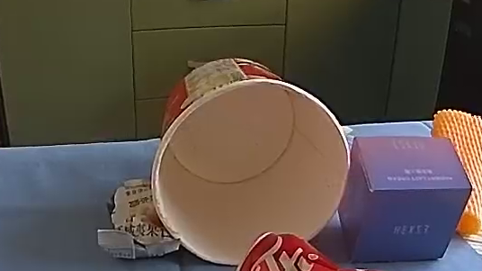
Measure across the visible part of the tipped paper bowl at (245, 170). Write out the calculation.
Actual size ≈ 13.2 cm
Edges: (165, 131), (333, 215)
Size in pixels = sqrt((333 - 165)^2 + (215 - 131)^2) = 188 px
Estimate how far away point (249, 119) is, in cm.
38.5
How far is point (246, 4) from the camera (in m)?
1.56
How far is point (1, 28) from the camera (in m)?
1.48
